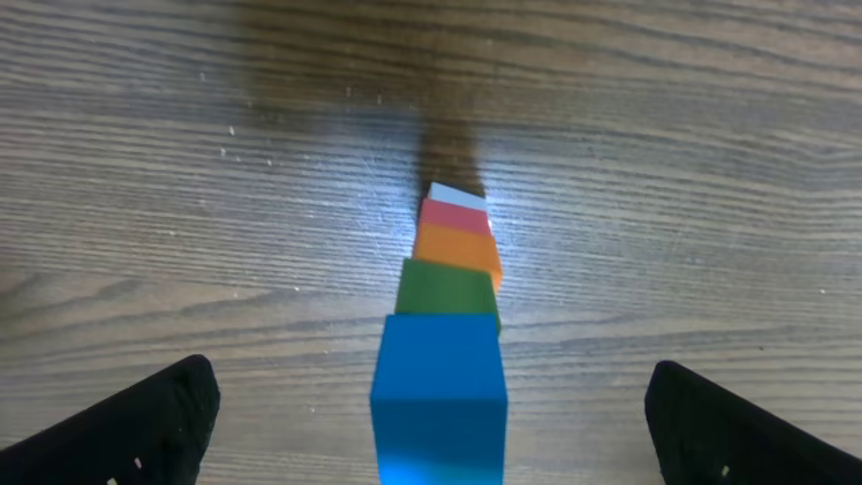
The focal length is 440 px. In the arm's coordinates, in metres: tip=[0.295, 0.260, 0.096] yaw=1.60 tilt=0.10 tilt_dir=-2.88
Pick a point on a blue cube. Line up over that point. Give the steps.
Blue cube: pixel (423, 458)
Where the gripper would land: (430, 382)
Gap right in the picture ≈ -0.001 m
Gap up in the picture ≈ -0.007 m
Picture right, in the arm's axes = (cos(yaw), sin(yaw)) = (cos(1.60), sin(1.60)) = (-0.029, 1.000)
Picture up, in the arm's axes = (-sin(yaw), cos(yaw)) = (-1.000, -0.029)
Move = gap right * picture right + gap up * picture up = -0.001 * (-0.029, 1.000) + (-0.007) * (-1.000, -0.029) = (0.007, -0.001) m
Goal = tip + move = (0.295, 0.260) + (0.007, -0.001) = (0.302, 0.259) m
Distance to move = sqrt(0.007^2 + (-0.001)^2) = 0.007 m
Lined up before the move (within 0.02 m)? 0.007 < 0.02, so yes
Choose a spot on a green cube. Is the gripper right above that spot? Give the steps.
Green cube: pixel (441, 288)
Where the gripper would land: (430, 382)
Gap right in the picture ≈ 0.001 m
Gap up in the picture ≈ 0.010 m
Picture right, in the arm's axes = (cos(yaw), sin(yaw)) = (cos(1.60), sin(1.60)) = (-0.029, 1.000)
Picture up, in the arm's axes = (-sin(yaw), cos(yaw)) = (-1.000, -0.029)
Move = gap right * picture right + gap up * picture up = 0.001 * (-0.029, 1.000) + 0.010 * (-1.000, -0.029) = (-0.010, 0.001) m
Goal = tip + move = (0.295, 0.260) + (-0.010, 0.001) = (0.285, 0.261) m
Distance to move = sqrt((-0.010)^2 + 0.001^2) = 0.010 m
Lined up (within 0.02 m)? 0.010 < 0.02, so yes
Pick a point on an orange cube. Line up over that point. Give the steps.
Orange cube: pixel (450, 247)
Where the gripper would land: (430, 382)
Gap right in the picture ≈ 0.003 m
Gap up in the picture ≈ 0.014 m
Picture right, in the arm's axes = (cos(yaw), sin(yaw)) = (cos(1.60), sin(1.60)) = (-0.029, 1.000)
Picture up, in the arm's axes = (-sin(yaw), cos(yaw)) = (-1.000, -0.029)
Move = gap right * picture right + gap up * picture up = 0.003 * (-0.029, 1.000) + 0.014 * (-1.000, -0.029) = (-0.014, 0.003) m
Goal = tip + move = (0.295, 0.260) + (-0.014, 0.003) = (0.281, 0.263) m
Distance to move = sqrt((-0.014)^2 + 0.003^2) = 0.014 m
Lined up before the move (within 0.02 m)? 0.014 < 0.02, so yes
